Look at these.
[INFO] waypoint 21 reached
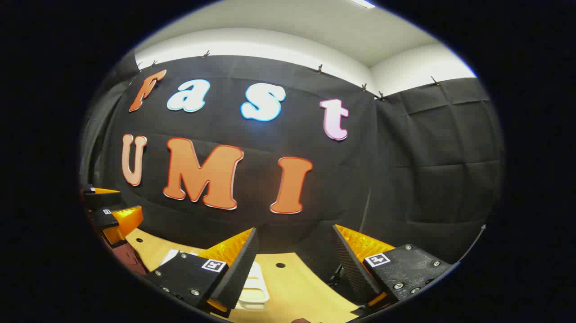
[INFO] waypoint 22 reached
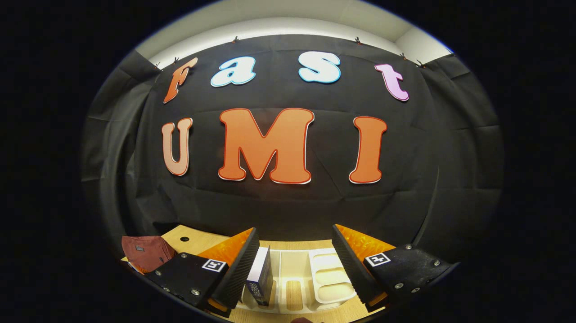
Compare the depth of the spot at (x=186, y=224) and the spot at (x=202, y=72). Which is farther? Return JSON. {"value": "spot at (x=186, y=224)"}
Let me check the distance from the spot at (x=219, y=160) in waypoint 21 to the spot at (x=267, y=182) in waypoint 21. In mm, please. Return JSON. {"value_mm": 211}
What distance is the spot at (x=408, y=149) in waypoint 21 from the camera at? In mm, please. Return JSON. {"value_mm": 571}
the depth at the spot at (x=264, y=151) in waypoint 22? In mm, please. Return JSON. {"value_mm": 480}
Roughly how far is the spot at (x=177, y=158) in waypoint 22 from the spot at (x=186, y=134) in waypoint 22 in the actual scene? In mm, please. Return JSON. {"value_mm": 138}
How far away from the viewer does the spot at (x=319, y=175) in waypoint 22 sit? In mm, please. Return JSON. {"value_mm": 484}
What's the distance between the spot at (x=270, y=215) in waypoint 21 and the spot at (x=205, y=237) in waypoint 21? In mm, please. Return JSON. {"value_mm": 355}
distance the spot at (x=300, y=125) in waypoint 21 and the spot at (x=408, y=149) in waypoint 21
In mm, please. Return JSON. {"value_mm": 596}
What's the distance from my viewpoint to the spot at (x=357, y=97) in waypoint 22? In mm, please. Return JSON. {"value_mm": 441}
